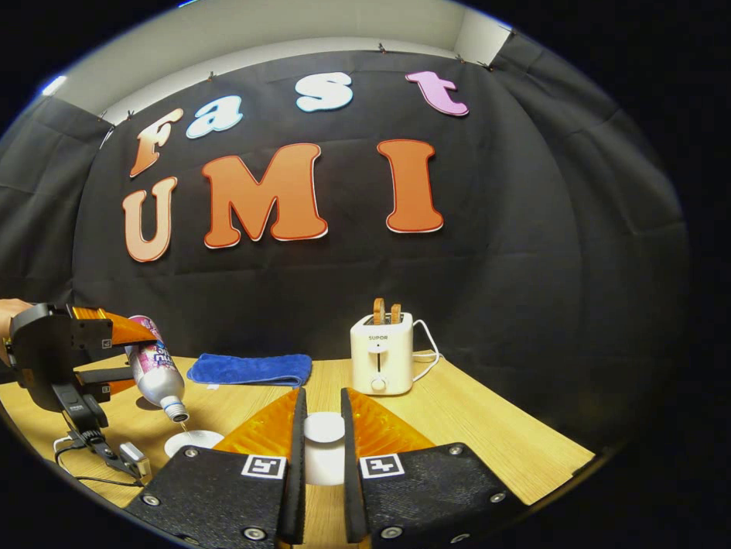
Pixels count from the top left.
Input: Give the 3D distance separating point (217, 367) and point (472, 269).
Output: Estimated: 75.2 centimetres.
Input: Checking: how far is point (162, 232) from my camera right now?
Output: Its depth is about 56.8 centimetres.
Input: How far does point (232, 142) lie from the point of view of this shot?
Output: 57.8 centimetres or so.
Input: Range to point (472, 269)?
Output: Somewhere near 63.5 centimetres.
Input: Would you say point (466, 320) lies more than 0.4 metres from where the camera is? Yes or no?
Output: yes
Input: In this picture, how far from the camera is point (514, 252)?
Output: Looks like 61.1 centimetres.
